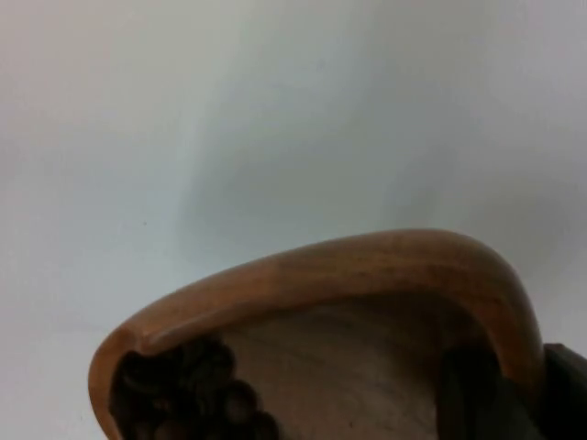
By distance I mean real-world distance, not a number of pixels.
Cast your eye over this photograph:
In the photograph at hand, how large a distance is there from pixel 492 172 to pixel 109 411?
0.545ft

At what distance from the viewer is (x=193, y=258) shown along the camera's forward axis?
22.5 cm

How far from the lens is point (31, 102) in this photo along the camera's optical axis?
0.225 m

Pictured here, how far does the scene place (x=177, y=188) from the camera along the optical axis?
0.737 ft

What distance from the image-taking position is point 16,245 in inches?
8.94

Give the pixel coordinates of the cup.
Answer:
(367,276)

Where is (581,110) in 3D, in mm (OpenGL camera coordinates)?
(112, 49, -219)

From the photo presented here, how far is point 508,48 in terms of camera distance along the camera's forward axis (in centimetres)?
21.9

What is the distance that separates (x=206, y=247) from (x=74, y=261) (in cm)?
5.3

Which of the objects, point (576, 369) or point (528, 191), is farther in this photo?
point (528, 191)

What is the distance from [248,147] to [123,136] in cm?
5.0

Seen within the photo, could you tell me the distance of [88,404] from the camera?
0.228 m

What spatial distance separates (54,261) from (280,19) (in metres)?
0.132

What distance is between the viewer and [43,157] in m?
0.226

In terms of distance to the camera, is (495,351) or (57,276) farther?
(57,276)

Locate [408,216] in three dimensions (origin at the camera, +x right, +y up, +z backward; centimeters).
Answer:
(4.6, 0.8, -22.2)

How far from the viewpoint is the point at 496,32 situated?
0.720 ft
